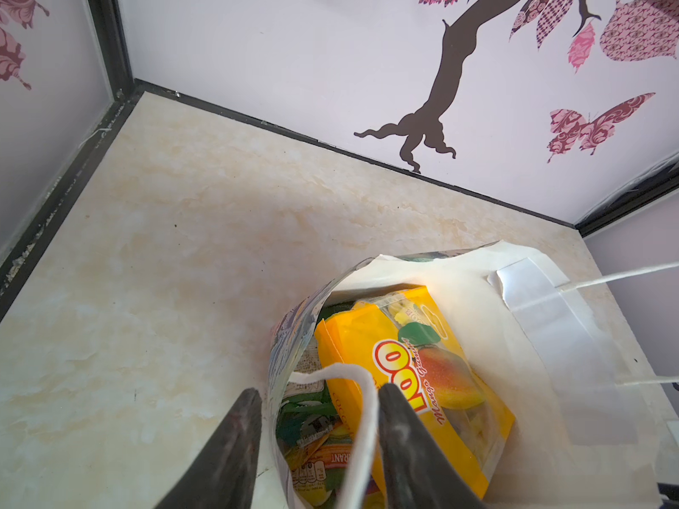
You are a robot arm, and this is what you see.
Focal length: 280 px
Query: Check whether the yellow snack pouch @ (413, 366) lies right of the TCP.
Result: yes
Query: How far forward, along the gripper's axis, is the yellow snack pouch @ (413, 366) from the tips of the jaws? Report lengths in centimeters. Leave out the unit.
Result: 7.9
